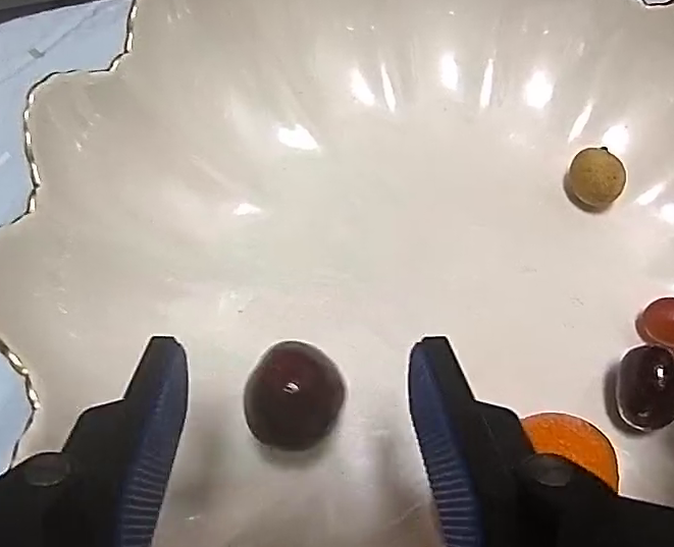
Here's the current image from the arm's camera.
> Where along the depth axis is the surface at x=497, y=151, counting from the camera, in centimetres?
Relative to the camera, the surface at x=497, y=151 sits at a depth of 24.9 centimetres.
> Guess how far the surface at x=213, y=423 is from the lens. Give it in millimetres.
The surface at x=213, y=423 is at a depth of 185 millimetres.
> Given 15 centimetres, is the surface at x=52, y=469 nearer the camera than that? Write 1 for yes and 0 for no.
1
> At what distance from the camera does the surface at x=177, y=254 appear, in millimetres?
The surface at x=177, y=254 lies at roughly 207 millimetres from the camera.
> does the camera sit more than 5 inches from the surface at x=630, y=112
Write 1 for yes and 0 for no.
1
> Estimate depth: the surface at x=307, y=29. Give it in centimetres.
The range from the camera to the surface at x=307, y=29 is 23.1 centimetres.
